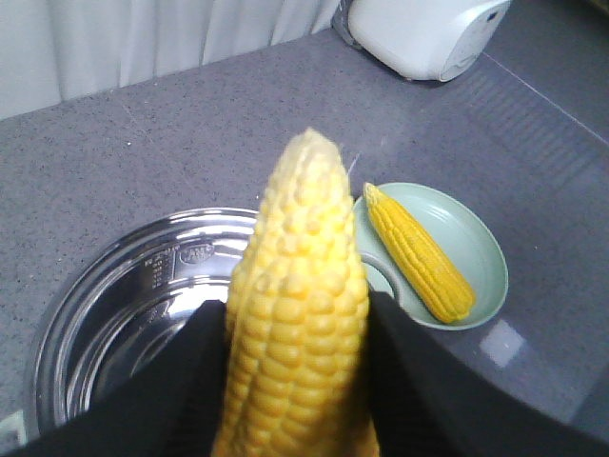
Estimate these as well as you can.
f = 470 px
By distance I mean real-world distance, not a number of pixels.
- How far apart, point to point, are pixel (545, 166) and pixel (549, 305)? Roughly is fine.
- Around 26 centimeters
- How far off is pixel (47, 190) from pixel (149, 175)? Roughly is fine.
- Around 11 centimeters
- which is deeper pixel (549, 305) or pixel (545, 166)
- Pixel (545, 166)
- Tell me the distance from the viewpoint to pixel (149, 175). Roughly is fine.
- Around 56 centimeters
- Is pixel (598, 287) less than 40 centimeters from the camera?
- No
